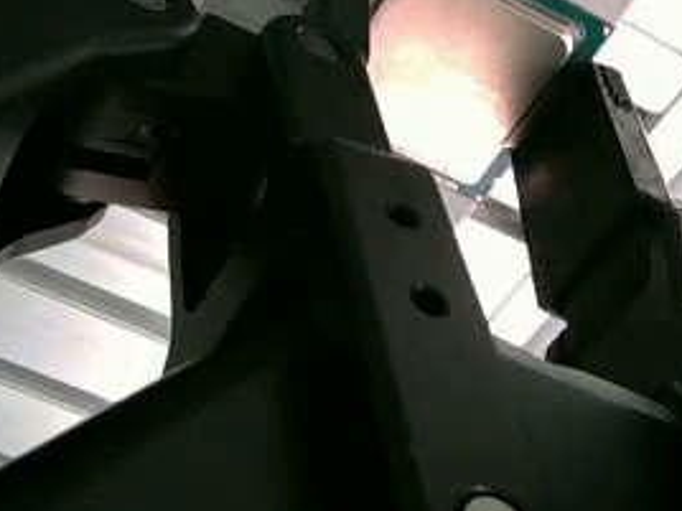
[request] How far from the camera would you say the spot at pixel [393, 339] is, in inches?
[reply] 3.0
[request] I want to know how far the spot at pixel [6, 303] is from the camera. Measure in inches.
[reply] 11.2
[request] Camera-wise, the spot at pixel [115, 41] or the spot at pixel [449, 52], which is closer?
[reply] spot at pixel [115, 41]
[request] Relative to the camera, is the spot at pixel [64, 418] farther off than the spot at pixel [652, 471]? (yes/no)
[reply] yes
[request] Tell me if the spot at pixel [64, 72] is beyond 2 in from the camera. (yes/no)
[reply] yes
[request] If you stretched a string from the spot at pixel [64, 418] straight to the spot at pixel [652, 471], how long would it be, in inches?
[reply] 10.0
